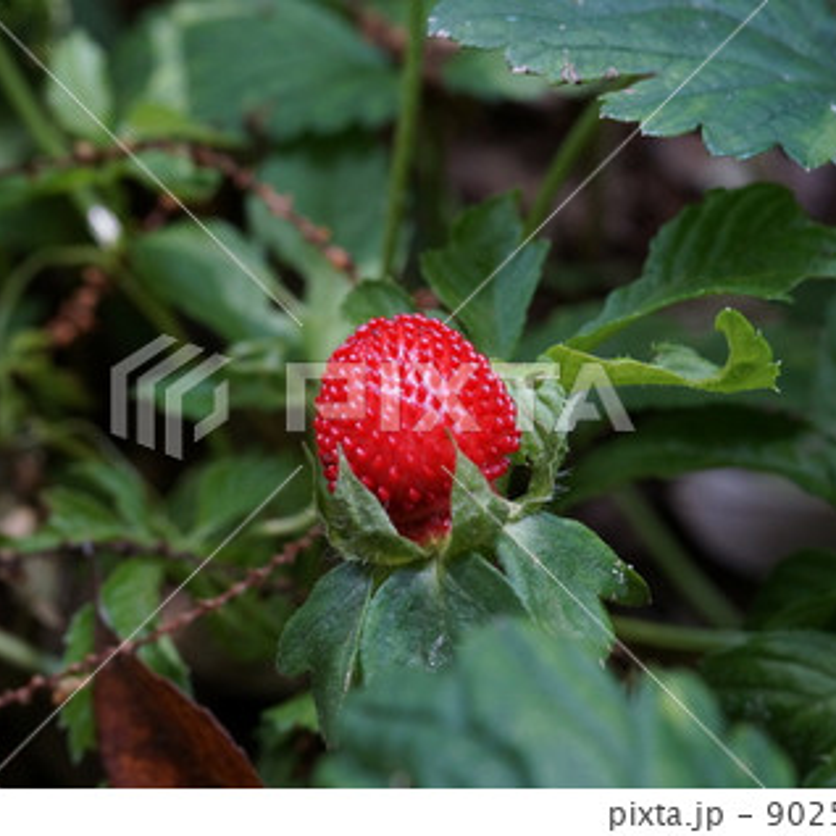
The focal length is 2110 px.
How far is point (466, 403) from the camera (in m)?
0.129
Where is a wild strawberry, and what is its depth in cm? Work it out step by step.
Pixel: (411, 416)
Endpoints: (377, 319), (448, 529)
Size in the image = √((448 − 377)² + (529 − 319)²) = 222 px
Physical size ≈ 1.4 cm
Distance from the camera = focal length × physical size / size in the image = 2110 × 1.4 / 222 = 13.3 cm
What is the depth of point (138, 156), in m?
0.188
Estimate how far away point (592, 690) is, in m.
0.108
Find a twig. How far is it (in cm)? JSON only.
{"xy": [164, 145], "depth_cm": 18.2}
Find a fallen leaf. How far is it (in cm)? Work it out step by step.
Pixel: (161, 734)
Endpoints: (93, 687), (256, 787)
Size in the image = √((256 − 93)² + (787 − 687)²) = 191 px
Physical size ≈ 1.3 cm
Distance from the camera = focal length × physical size / size in the image = 2110 × 1.3 / 191 = 14.4 cm
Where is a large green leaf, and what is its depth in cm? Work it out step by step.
Pixel: (542, 726)
Endpoints: (343, 716), (784, 763)
Size in the image = √((784 − 343)² + (763 − 716)²) = 443 px
Physical size ≈ 2.2 cm
Distance from the camera = focal length × physical size / size in the image = 2110 × 2.2 / 443 = 10.5 cm
